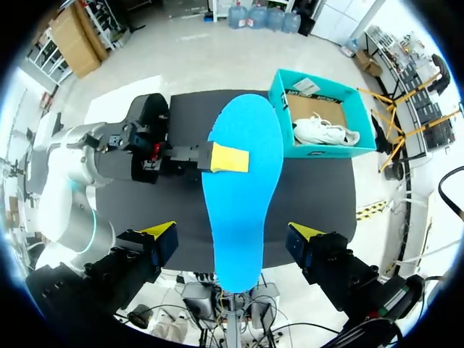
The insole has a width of seventy-five millimetres.
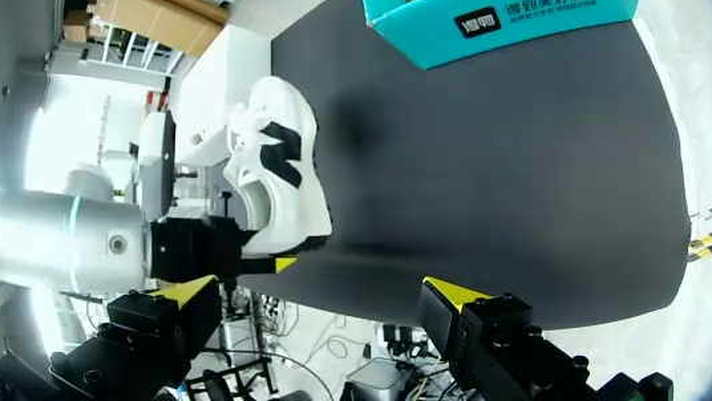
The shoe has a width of one hundred thirty-five millimetres.
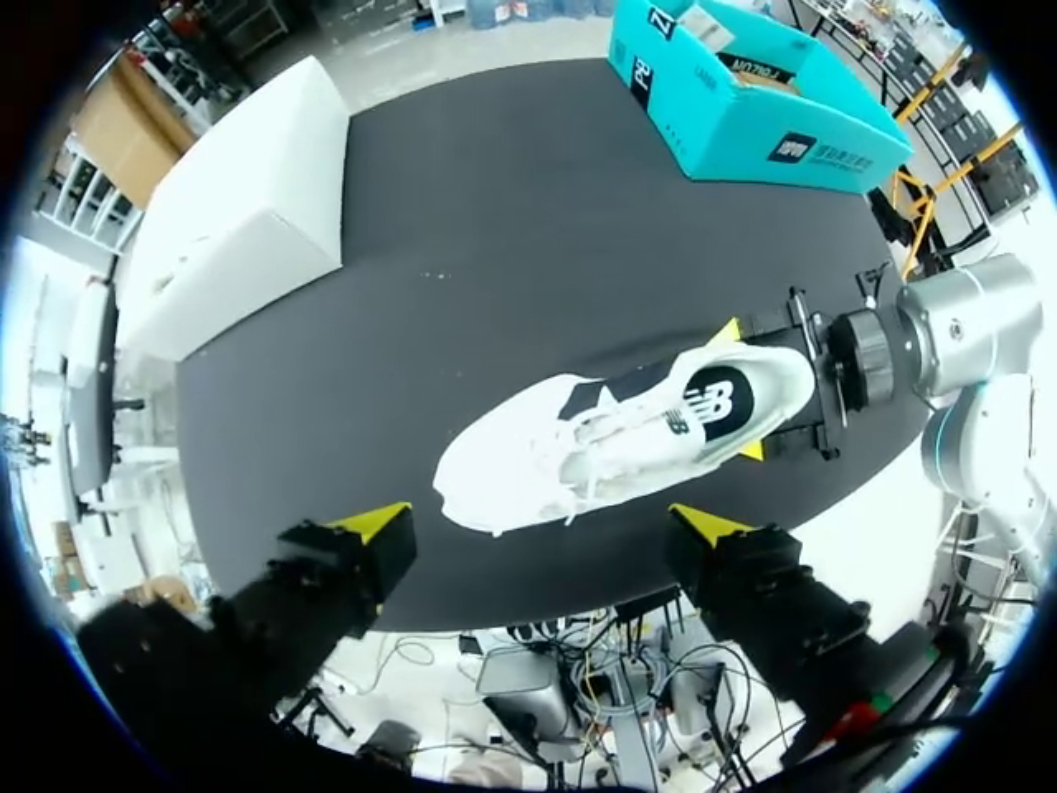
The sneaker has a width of eighty-seven millimetres.
